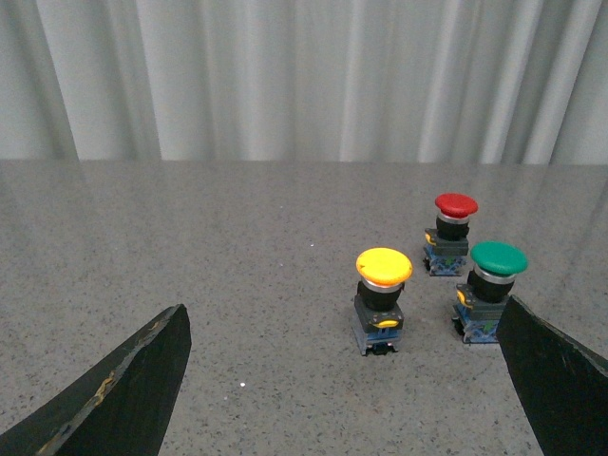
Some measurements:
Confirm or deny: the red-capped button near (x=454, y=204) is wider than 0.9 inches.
yep

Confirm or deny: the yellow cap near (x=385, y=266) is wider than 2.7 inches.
nope

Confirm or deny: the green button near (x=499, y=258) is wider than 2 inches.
nope

